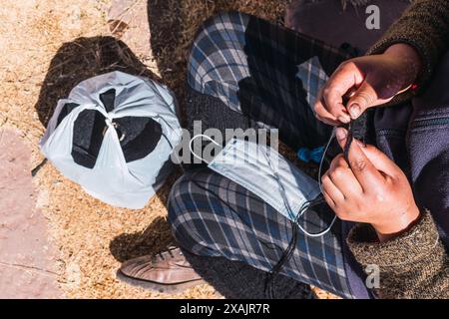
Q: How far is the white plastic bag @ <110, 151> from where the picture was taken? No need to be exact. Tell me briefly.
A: It's roughly 1.4 m from the lens.
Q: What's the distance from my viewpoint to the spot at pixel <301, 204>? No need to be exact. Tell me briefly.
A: The depth is 1.3 m.
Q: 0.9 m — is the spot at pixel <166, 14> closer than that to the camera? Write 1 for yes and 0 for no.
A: 0
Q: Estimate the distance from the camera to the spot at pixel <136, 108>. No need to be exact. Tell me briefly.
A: The spot at pixel <136, 108> sits about 1.4 m away.
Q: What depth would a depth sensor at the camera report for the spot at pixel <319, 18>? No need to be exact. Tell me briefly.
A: Looks like 1.5 m.
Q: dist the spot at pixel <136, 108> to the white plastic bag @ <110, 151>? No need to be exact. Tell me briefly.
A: I get 0.1 m.
